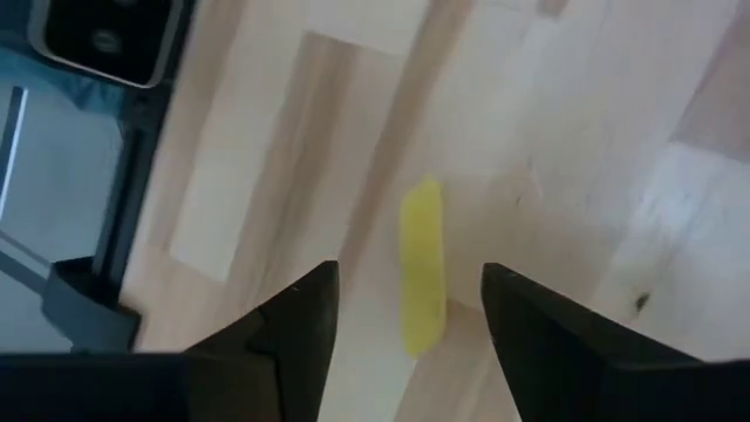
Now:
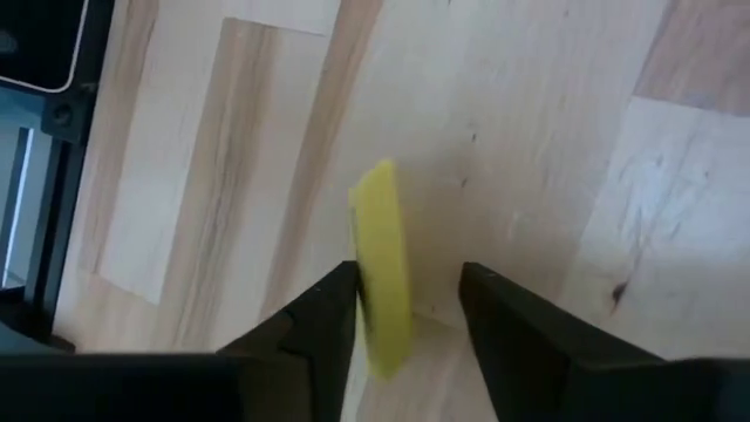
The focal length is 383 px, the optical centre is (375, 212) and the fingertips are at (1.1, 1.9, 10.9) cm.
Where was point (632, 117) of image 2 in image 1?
[666, 160]
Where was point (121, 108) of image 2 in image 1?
[199, 105]
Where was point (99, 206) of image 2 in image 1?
[171, 190]
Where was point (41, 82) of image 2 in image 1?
[130, 77]
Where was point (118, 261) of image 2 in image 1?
[187, 241]
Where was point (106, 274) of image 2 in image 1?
[174, 252]
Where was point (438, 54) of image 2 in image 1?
[504, 89]
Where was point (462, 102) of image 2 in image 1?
[519, 133]
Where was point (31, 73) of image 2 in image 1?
[120, 68]
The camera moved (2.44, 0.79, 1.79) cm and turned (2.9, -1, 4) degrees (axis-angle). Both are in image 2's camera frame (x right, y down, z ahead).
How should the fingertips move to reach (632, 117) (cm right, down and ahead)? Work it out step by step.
Match in image 1: (666, 160)
Lens distortion: small
With the camera's turn undone = (666, 160) rotated by (-2.9, 1, -4) degrees = (671, 159)
Shift in y = 159 − 117 = 42 px
Pixels from centre = 159 − 212 = -53 px
Depth = (focal length × move down − pixels from centre × move ahead) / shift = (383 × 0.79 − (-53) × 1.79) / 42 = (302.57 − (-94.87)) / 42 = 397.44 / 42 = 9.5 cm
Right of the camera = (x − centre x) × depth / focal length = (632 − 375) × 9.5 / 383 = 6.4 cm
Down from the camera = (y − centre y) × depth / focal length = (117 − 212) × 9.5 / 383 = -2.4 cm
Offset = (right, down, depth) − fingertips = (6.4, -2.4, 9.5) − (1.1, 1.9, 10.9) = (5.3, -4.3, -1.4) cm
Between the fingers? no
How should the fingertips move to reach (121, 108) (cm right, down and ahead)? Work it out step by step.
Match in image 1: (199, 105)
Lens distortion: small
With the camera's turn undone = (199, 105) rotated by (-2.9, 1, -4) degrees = (203, 138)
Shift in x = 203 − 121 = 82 px
Pixels from centre = 203 − 375 = -172 px
Depth = (focal length × move right − pixels from centre × move ahead) / shift = (383 × 2.44 − (-172) × 1.79) / 82 = (934.52 − (-307.88)) / 82 = 1242.4 / 82 = 15.2 cm
Right of the camera = (x − centre x) × depth / focal length = (121 − 375) × 15.2 / 383 = -10.1 cm
Down from the camera = (y − centre y) × depth / focal length = (108 − 212) × 15.2 / 383 = -4.1 cm
Offset = (right, down, depth) − fingertips = (-10.1, -4.1, 15.2) − (1.1, 1.9, 10.9) = (-11.2, -6.0, 4.3) cm
Between the fingers? no
